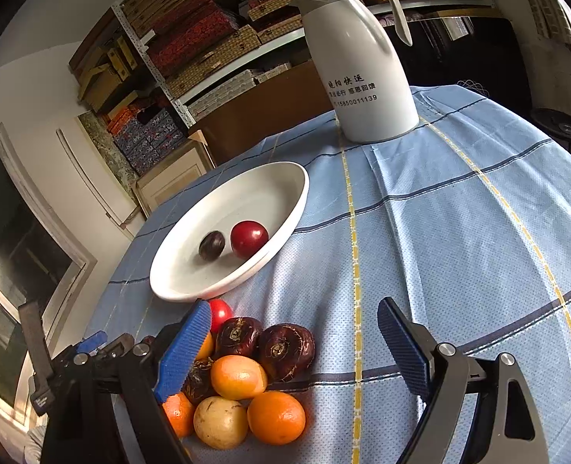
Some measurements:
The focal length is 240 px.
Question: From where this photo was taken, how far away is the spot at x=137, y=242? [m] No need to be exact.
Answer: 0.57 meters

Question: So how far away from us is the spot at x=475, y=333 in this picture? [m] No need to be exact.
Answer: 0.10 meters

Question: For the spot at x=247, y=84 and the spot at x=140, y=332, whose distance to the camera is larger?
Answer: the spot at x=247, y=84

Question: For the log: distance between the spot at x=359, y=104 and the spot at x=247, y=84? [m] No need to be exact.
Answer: 0.96 meters

